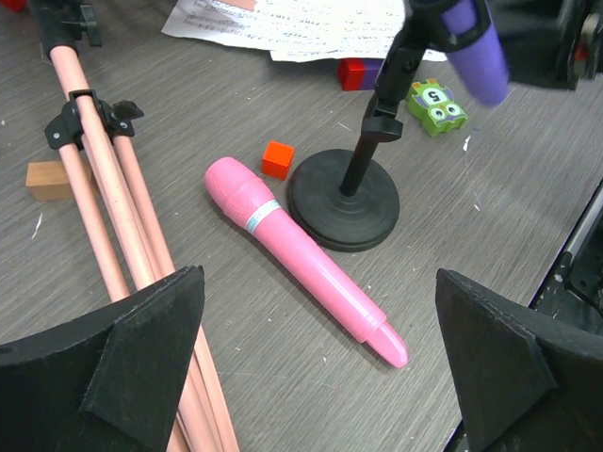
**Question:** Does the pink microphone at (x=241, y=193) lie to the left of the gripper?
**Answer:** Yes

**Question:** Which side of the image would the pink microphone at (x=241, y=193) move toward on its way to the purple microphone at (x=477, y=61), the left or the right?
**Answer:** right

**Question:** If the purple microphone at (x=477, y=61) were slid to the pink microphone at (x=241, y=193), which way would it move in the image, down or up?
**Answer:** down

